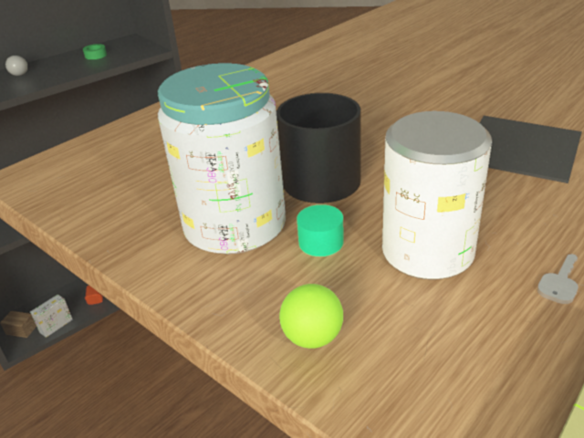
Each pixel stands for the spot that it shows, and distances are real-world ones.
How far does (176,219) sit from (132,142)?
0.544ft

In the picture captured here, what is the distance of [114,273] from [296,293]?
172 millimetres

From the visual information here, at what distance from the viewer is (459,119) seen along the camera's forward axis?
0.424m

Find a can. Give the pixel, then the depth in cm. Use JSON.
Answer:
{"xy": [433, 192], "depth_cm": 39.8}

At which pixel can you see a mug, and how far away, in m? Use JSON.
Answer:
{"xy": [319, 151], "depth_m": 0.511}

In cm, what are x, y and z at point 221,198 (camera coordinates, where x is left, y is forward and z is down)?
(5.3, 45.3, -1.6)

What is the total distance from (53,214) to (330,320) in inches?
12.14

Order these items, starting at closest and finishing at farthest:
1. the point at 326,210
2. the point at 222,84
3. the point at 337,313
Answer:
the point at 337,313, the point at 222,84, the point at 326,210

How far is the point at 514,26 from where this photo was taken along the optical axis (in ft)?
2.935

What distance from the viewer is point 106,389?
1447 mm

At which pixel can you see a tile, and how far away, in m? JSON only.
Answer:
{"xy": [531, 149], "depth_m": 0.590}

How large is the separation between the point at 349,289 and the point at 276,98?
14.05 inches

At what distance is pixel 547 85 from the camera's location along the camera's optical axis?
71.8cm

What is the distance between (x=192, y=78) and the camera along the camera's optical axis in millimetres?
454

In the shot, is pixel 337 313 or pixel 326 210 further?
pixel 326 210

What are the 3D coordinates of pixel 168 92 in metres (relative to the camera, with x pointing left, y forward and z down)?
(0.089, 0.436, -0.092)

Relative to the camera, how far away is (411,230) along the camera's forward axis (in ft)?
1.392

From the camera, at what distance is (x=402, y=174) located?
40.4cm

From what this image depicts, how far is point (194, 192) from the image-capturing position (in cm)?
45.5

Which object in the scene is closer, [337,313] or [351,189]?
[337,313]

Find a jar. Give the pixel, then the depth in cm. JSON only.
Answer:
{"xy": [224, 156], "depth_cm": 43.2}
